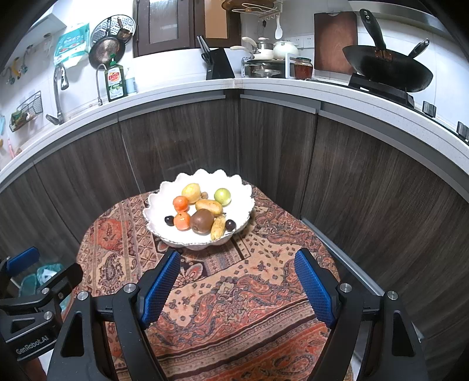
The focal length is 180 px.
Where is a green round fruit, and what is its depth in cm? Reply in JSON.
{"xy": [222, 195], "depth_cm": 48.7}
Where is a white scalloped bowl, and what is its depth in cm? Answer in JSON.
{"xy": [238, 209], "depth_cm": 47.4}
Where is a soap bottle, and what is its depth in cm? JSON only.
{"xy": [116, 88], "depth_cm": 66.3}
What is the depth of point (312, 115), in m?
0.36
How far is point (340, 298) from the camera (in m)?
0.07
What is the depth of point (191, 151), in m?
0.67
